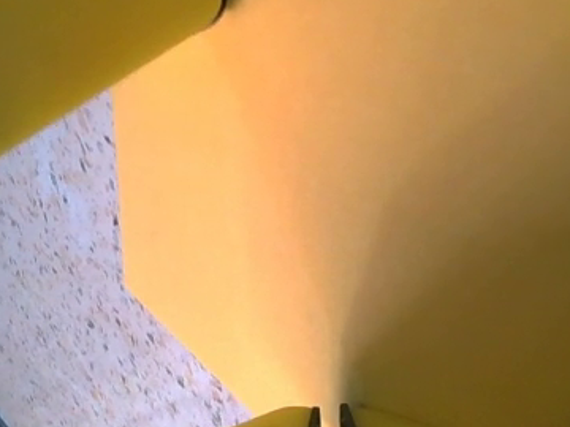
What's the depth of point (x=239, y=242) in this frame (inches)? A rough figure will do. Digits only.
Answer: 4
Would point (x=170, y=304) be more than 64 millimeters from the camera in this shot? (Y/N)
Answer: Y.
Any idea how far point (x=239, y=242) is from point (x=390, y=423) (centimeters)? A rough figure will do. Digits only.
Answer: 4
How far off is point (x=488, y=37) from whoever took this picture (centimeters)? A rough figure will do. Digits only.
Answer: 6
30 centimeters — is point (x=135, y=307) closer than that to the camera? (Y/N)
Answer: Y.
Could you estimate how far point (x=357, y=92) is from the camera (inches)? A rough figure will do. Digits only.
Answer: 3
